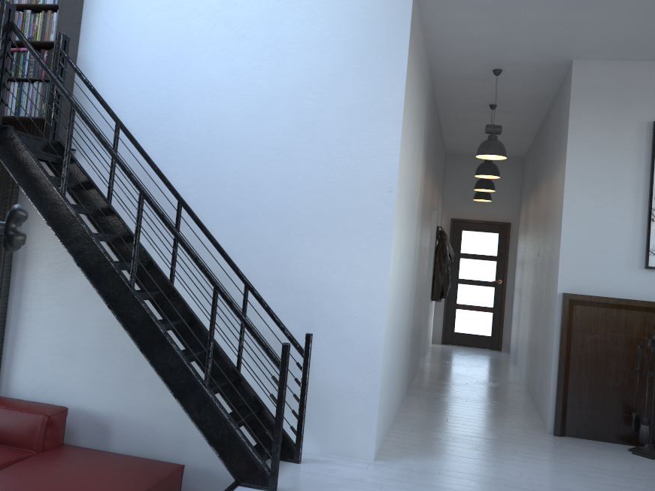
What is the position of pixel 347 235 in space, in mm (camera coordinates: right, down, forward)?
(137, -70, 4681)

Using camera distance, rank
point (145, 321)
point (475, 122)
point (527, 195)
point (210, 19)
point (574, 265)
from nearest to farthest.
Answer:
1. point (145, 321)
2. point (210, 19)
3. point (574, 265)
4. point (475, 122)
5. point (527, 195)

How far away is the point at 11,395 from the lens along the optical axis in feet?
17.0

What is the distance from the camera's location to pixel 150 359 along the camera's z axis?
13.3 feet

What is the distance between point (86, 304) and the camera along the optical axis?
508cm

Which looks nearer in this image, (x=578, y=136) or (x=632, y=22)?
(x=632, y=22)

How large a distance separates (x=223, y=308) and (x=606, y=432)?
344 cm

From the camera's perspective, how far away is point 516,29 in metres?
5.32

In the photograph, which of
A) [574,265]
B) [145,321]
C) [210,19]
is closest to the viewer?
[145,321]

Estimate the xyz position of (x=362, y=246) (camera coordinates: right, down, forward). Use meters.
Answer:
(0.25, 0.00, 4.66)

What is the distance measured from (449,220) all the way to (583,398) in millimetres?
6185

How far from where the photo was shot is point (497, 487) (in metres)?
4.31

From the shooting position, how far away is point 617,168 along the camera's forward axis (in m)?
5.84

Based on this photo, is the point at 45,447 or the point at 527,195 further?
the point at 527,195

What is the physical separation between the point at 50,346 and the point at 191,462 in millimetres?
1411

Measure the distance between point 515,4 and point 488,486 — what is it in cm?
334

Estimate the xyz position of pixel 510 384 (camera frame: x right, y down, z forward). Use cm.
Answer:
(222, 168, 821)

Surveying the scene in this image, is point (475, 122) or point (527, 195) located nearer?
point (475, 122)

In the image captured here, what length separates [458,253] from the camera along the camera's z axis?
11.7 m

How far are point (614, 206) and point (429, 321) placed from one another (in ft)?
15.5

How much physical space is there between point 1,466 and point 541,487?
3.48 m

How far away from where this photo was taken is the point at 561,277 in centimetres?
591

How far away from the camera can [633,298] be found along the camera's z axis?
5.79 metres
